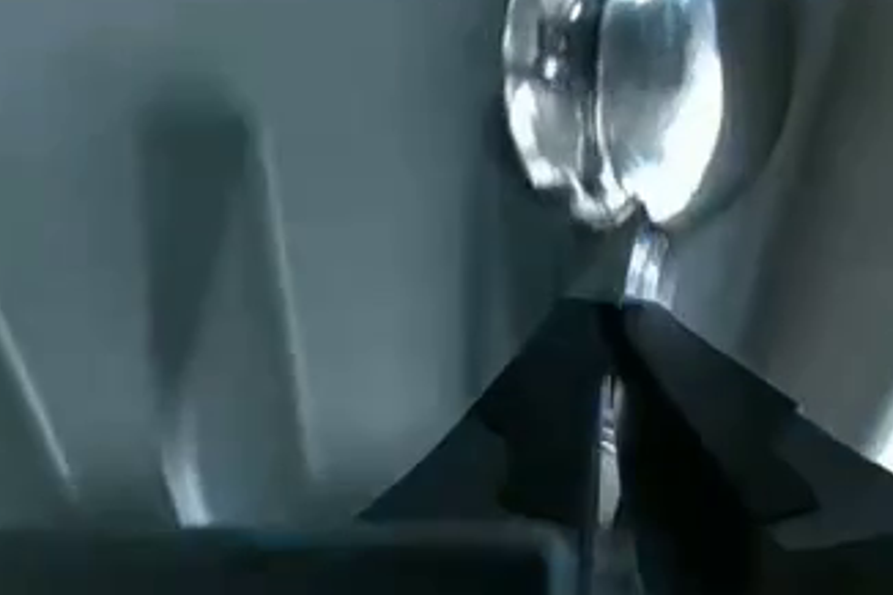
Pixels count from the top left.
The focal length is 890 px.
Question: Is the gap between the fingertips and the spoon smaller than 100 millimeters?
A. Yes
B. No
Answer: A. Yes

